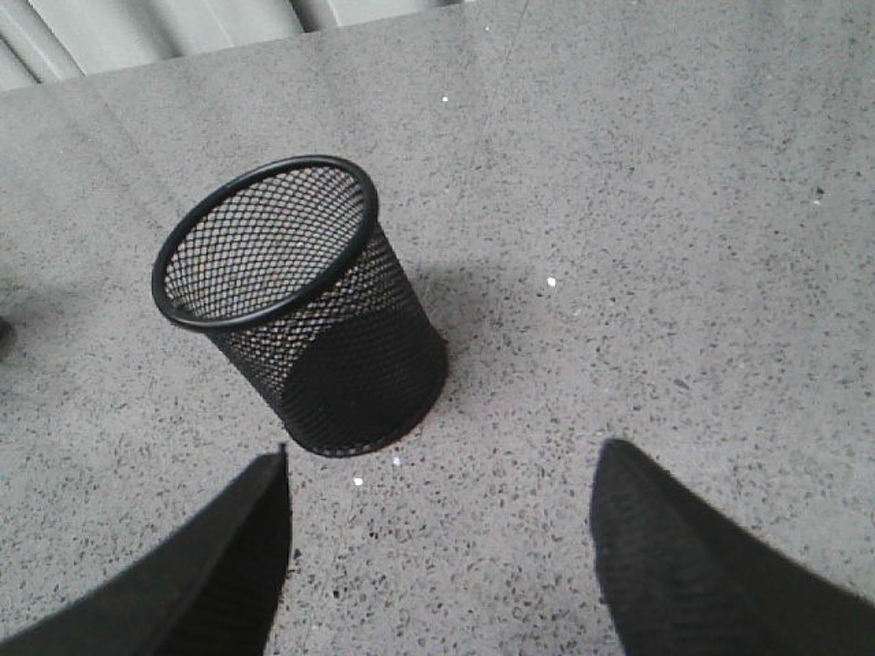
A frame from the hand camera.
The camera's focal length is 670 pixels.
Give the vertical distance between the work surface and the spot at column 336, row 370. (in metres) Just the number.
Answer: 0.049
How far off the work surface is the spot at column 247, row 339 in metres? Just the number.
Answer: 0.082
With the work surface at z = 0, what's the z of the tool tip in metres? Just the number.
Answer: 0.128
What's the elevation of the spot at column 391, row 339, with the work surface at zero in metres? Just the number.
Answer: 0.043
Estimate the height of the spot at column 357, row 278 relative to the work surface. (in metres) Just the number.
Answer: 0.081
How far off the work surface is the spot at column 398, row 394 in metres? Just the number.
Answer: 0.017
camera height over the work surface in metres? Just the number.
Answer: 0.231
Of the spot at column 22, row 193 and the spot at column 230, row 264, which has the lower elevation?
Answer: spot at column 22, row 193
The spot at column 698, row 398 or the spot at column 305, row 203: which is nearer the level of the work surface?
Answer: spot at column 698, row 398
